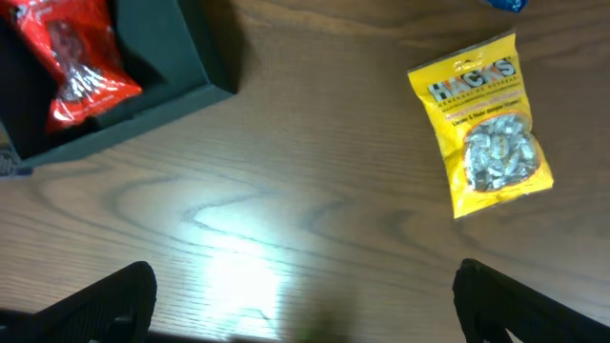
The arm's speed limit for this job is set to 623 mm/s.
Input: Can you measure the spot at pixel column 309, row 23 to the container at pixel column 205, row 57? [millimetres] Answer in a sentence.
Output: It's about 122 millimeters.
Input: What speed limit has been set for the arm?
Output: 623 mm/s
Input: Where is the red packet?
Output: The red packet is inside the dark box on the wooden table.
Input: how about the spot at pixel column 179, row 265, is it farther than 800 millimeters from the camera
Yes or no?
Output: no
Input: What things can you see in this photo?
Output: A dark box, a red packet, a yellow packet, part of a blue item, a wooden table and two black gripper fingers are in view.
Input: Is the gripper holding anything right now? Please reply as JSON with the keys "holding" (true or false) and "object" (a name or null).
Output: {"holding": false, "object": null}
